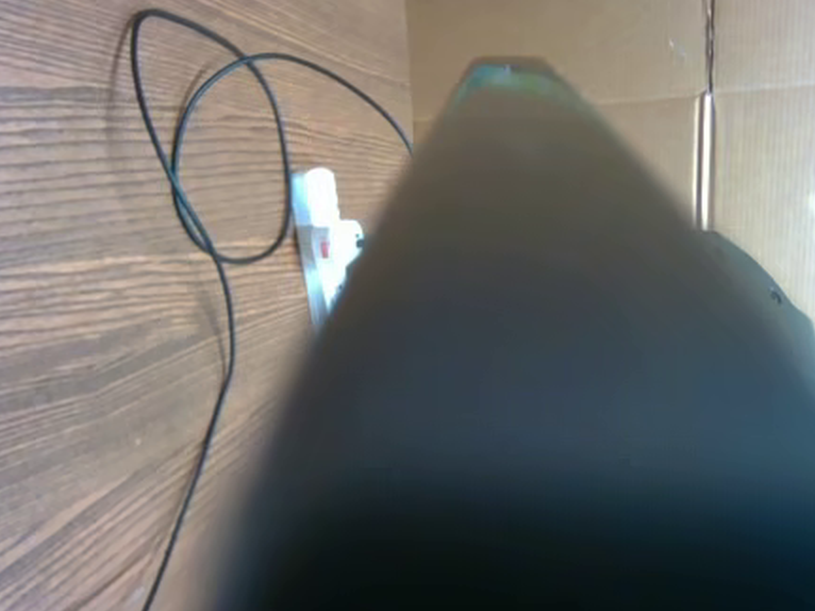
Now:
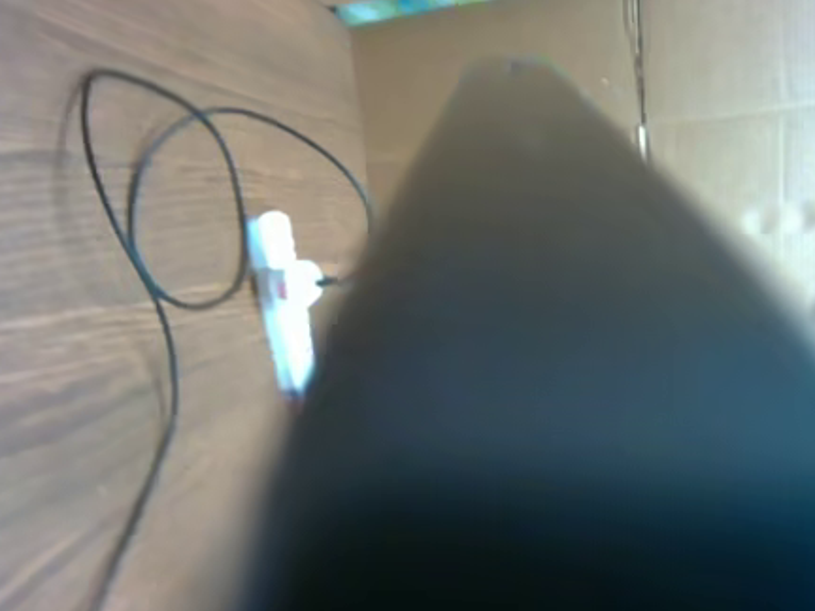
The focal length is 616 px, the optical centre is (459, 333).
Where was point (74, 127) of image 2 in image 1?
[120, 65]
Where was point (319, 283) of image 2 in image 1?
[363, 244]
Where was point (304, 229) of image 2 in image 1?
[349, 187]
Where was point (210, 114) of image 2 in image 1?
[258, 60]
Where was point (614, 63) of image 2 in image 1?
[682, 23]
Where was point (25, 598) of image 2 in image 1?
[58, 546]
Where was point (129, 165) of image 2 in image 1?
[174, 108]
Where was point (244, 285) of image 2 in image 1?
[286, 242]
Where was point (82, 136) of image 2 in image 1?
[128, 76]
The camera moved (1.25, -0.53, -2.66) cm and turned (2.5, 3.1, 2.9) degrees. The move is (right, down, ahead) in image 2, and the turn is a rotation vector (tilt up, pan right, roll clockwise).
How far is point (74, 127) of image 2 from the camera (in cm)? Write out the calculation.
In image 1: (120, 65)
Lens distortion: small
Corrected for the turn = (120, 65) rotated by (-2.5, -3.1, -2.9) degrees = (69, 107)
Parallax in y = 107 − 127 = -20 px
Pixels from centre = 107 − 333 = -226 px
Depth = (focal length × move down − pixels from centre × move ahead) / parallax = (616 × (-0.53) − (-226) × (-2.66)) / (-20) = (-326.48 − 601.16) / (-20) = -927.64 / (-20) = 46.4 cm
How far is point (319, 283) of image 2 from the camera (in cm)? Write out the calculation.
In image 1: (363, 244)
Lens distortion: small
Corrected for the turn = (363, 244) rotated by (-2.5, -3.1, -2.9) degrees = (325, 276)
Parallax in y = 276 − 283 = -7 px, too small to triangulate
Estimated depth ≈ 72.4 cm
